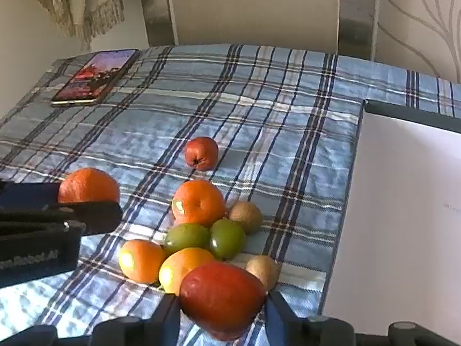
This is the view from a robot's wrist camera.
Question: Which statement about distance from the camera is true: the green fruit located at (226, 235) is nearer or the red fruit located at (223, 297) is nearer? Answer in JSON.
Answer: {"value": "the red fruit is nearer"}

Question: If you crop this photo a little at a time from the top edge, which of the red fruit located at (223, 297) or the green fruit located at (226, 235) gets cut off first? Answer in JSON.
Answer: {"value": "the green fruit"}

